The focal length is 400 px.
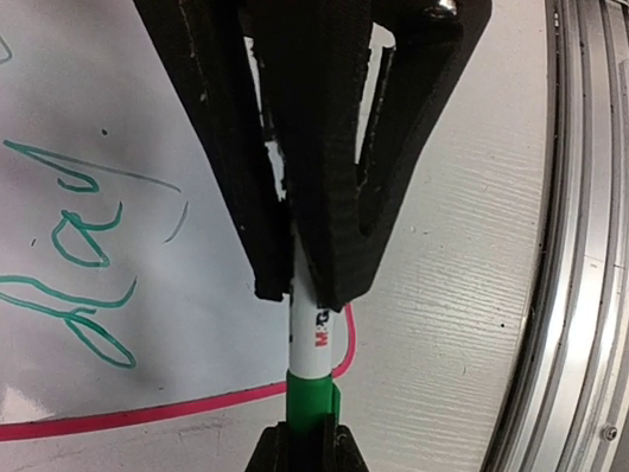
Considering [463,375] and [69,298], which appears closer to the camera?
[69,298]

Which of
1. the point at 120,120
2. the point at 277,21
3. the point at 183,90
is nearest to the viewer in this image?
the point at 277,21

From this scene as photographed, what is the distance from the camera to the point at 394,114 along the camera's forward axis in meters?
0.079

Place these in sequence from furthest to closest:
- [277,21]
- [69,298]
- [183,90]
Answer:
[69,298], [183,90], [277,21]

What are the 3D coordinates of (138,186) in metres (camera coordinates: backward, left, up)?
(-0.156, 0.073, 0.020)

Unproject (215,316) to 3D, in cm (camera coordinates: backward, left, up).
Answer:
(-16.7, 4.2, -3.4)

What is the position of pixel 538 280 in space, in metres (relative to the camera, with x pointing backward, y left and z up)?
(-0.257, -0.159, -0.032)

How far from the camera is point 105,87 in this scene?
155 millimetres

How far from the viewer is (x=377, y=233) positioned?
78 mm

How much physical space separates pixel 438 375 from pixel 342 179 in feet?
0.750

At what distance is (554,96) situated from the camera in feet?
0.944

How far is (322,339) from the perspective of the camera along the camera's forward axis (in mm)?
84

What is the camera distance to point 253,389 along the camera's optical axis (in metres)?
0.169

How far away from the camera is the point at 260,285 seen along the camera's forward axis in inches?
3.33

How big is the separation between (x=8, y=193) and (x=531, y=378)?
0.997 feet

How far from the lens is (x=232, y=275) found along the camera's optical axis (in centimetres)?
18.1

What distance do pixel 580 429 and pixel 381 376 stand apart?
0.154m

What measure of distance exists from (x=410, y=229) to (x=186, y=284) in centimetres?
16.7

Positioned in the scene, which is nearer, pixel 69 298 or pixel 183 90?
pixel 183 90

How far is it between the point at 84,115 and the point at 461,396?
27.1 cm

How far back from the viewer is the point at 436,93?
0.256ft

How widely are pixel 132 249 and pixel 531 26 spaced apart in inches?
14.79

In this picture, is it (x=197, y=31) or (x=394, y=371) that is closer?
(x=197, y=31)
